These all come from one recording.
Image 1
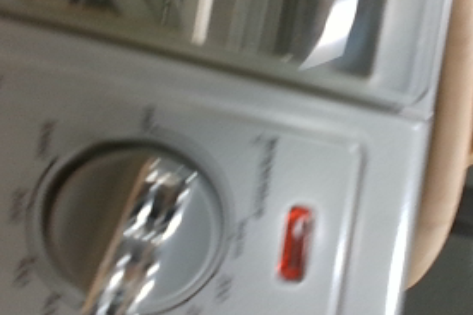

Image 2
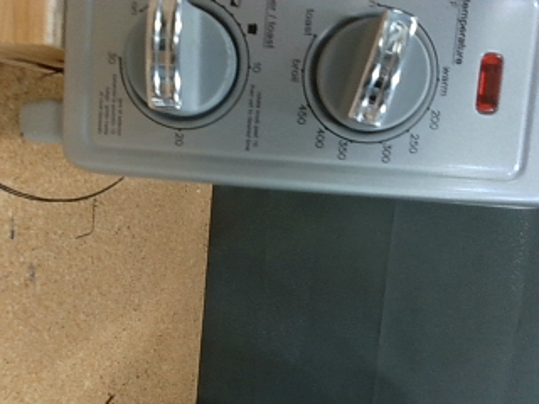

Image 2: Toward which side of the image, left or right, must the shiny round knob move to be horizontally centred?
left
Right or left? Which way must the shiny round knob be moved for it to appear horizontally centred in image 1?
right
